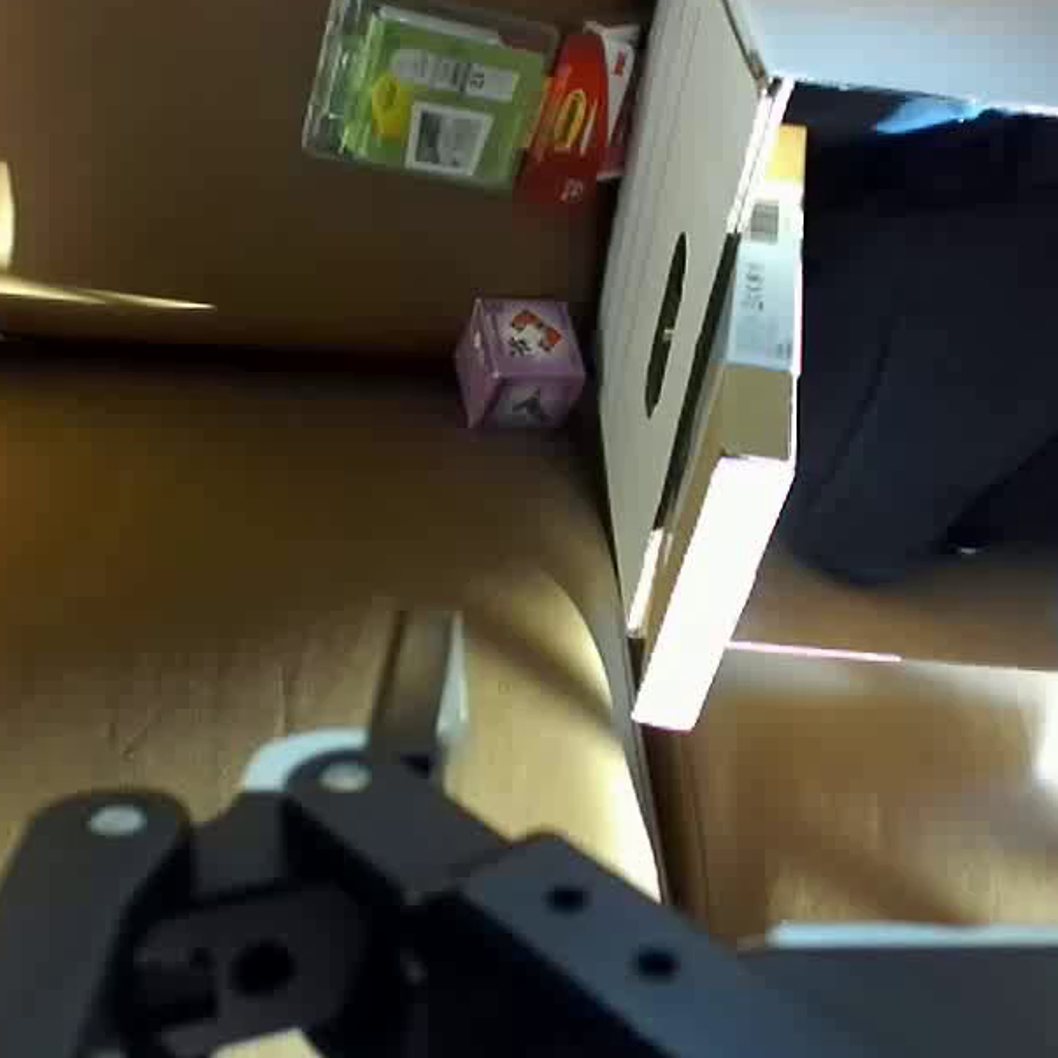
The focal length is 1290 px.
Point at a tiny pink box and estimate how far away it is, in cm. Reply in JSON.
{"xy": [521, 358], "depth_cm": 80.3}
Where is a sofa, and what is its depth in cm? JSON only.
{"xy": [60, 597], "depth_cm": 66.8}
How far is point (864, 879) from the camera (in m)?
0.635
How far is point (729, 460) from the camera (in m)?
0.453
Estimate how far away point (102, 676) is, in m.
0.640
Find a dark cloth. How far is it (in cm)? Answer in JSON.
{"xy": [971, 332], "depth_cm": 63.1}
